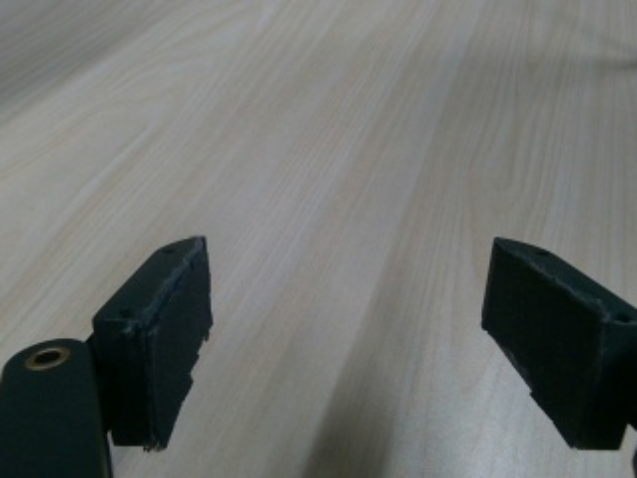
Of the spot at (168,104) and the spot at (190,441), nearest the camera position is the spot at (190,441).
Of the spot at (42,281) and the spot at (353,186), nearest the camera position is the spot at (42,281).
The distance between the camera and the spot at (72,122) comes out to 8 inches.
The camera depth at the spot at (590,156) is 8 inches.
